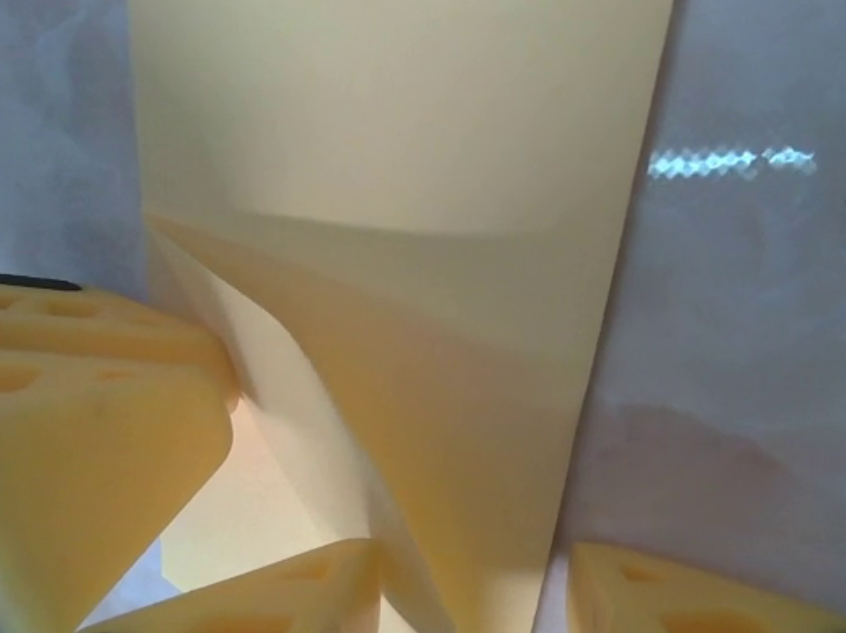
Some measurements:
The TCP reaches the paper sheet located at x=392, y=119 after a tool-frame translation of 11 mm to the left, 60 mm up and 21 mm forward.
